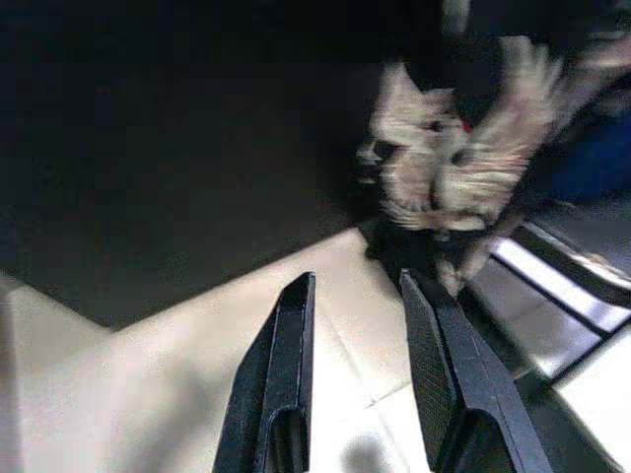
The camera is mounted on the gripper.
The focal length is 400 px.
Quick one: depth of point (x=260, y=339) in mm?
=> about 81 millimeters
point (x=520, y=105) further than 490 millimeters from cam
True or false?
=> false
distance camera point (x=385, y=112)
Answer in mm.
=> about 390 millimeters
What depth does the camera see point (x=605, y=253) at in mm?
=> about 381 millimeters
